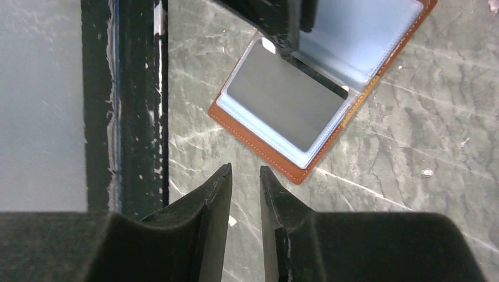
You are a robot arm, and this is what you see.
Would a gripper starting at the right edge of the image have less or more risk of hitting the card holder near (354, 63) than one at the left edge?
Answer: More
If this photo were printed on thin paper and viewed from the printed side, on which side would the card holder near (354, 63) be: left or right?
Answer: Right
